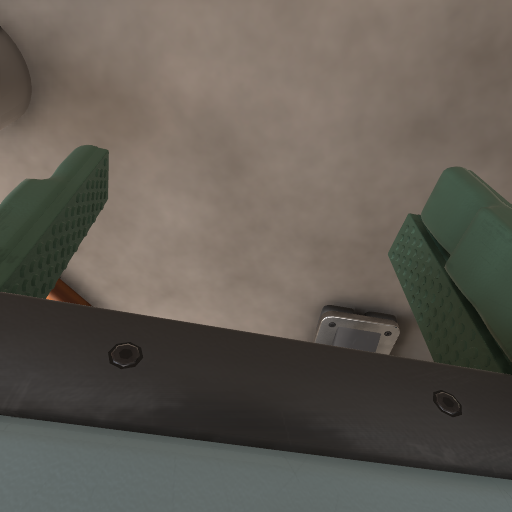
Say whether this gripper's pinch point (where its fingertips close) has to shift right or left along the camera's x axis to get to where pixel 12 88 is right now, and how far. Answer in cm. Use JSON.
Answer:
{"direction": "left", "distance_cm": 20.2}

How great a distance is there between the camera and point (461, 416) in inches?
2.50

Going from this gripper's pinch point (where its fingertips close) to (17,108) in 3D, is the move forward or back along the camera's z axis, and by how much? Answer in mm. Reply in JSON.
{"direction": "forward", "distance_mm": 204}

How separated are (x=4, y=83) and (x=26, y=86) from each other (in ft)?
0.100

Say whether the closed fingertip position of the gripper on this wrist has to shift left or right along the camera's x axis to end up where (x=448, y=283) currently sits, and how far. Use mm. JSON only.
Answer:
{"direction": "right", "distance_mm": 55}

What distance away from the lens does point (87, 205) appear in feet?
0.415

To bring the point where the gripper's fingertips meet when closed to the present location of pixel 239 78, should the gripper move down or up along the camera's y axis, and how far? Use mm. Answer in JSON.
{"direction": "up", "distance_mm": 130}

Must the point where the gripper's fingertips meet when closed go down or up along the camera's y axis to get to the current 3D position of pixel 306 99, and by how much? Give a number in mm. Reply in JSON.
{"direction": "up", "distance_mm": 115}

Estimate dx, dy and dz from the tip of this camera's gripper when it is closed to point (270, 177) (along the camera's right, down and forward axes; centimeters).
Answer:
(1.3, -5.7, 24.4)

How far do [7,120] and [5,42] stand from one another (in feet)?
0.200

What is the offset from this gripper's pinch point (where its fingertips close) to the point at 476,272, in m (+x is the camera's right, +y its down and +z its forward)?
(0.055, 0.023, -0.047)

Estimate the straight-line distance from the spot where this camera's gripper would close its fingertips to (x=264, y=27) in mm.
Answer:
230

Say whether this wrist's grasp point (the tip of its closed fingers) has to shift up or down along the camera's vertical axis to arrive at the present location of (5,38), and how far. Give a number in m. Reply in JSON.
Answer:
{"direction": "up", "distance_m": 0.160}

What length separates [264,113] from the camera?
0.358 meters

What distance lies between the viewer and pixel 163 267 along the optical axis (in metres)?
0.480

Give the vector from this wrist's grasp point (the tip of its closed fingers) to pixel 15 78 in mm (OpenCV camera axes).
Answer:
(-201, -129, 188)

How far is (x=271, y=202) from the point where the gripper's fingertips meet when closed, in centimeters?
26.4

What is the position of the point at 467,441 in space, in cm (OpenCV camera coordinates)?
(3.1, 2.7, 6.0)

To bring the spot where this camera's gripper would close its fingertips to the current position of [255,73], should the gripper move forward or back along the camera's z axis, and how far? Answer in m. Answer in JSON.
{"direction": "forward", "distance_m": 0.187}

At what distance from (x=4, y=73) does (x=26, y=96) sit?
35 mm
